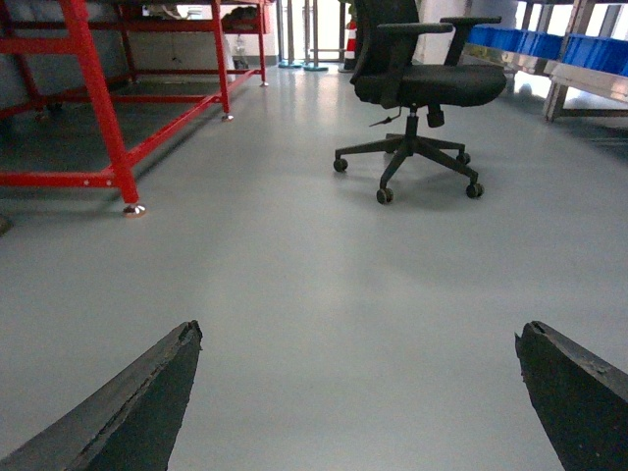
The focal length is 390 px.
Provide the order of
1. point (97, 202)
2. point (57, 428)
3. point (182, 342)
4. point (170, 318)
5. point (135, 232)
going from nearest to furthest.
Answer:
point (57, 428) < point (182, 342) < point (170, 318) < point (135, 232) < point (97, 202)

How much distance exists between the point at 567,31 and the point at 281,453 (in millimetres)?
2877

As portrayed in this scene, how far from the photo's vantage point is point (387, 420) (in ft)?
2.39

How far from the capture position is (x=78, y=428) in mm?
67

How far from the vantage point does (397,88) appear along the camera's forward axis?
1.37m

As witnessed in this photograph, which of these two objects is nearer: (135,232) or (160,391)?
(160,391)

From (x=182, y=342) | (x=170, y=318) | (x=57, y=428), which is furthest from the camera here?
(x=170, y=318)

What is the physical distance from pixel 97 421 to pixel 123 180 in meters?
1.47

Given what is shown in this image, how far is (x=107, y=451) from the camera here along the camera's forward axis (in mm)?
67

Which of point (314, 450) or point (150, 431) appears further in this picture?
point (314, 450)

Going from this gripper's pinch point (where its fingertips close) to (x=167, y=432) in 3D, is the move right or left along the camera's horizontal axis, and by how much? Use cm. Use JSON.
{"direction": "left", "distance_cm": 4.3}

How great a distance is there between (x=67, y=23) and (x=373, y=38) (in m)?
0.97

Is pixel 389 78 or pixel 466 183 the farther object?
pixel 466 183

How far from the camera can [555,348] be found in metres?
0.08

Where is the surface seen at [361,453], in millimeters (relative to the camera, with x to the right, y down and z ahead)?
(71, 362, 675)

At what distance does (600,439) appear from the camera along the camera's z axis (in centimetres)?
7.3

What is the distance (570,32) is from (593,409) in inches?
118.54

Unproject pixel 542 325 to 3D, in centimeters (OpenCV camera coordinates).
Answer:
(5.3, 1.9, 9.3)

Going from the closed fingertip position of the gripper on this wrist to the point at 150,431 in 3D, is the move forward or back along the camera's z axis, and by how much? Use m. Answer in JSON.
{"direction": "back", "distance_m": 0.022}

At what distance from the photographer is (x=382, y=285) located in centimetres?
107.9

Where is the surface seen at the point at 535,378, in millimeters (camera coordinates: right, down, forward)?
(50, 31, 91)

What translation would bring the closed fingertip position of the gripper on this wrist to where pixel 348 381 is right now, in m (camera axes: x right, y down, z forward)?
(0.049, 0.257, 0.701)

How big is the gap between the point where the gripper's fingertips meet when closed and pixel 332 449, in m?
0.67

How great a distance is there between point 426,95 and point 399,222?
448 millimetres

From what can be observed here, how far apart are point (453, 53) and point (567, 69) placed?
966 millimetres

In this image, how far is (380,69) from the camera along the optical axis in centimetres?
150.7

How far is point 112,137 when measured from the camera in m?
1.28
